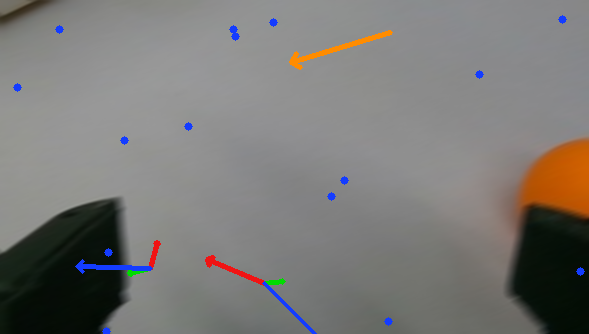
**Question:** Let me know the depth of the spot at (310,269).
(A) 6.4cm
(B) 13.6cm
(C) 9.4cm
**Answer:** (B) 13.6cm

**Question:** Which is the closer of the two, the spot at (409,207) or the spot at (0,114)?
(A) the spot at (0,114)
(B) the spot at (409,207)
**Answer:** (B) the spot at (409,207)

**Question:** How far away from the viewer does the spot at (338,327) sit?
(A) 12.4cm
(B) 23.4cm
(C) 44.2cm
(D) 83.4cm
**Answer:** (A) 12.4cm

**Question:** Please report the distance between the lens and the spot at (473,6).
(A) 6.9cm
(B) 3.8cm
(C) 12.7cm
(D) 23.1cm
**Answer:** (D) 23.1cm

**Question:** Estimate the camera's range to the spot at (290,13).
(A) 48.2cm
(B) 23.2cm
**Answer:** (B) 23.2cm

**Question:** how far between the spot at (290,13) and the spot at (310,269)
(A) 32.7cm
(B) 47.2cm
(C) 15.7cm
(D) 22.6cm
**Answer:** (C) 15.7cm

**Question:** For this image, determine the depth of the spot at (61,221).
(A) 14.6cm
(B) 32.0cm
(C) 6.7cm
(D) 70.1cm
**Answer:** (C) 6.7cm

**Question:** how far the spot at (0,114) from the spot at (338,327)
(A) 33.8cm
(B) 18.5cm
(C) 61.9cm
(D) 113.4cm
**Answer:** (B) 18.5cm

